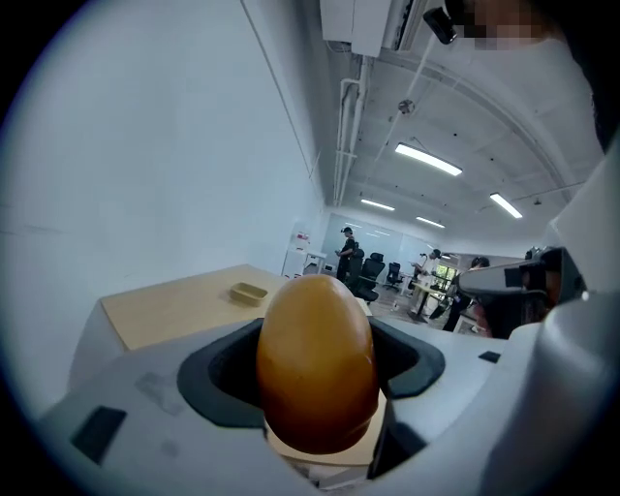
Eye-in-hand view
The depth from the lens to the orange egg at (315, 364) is 0.07 m.
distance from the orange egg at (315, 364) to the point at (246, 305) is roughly 0.60 m
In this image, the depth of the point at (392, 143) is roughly 2.51 m.
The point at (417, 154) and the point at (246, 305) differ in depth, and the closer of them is the point at (246, 305).
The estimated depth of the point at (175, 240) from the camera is 0.50 m.
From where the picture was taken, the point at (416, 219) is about 4.41 m away.
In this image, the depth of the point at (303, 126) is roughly 1.37 m.
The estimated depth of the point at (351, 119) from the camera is 1.48 m.
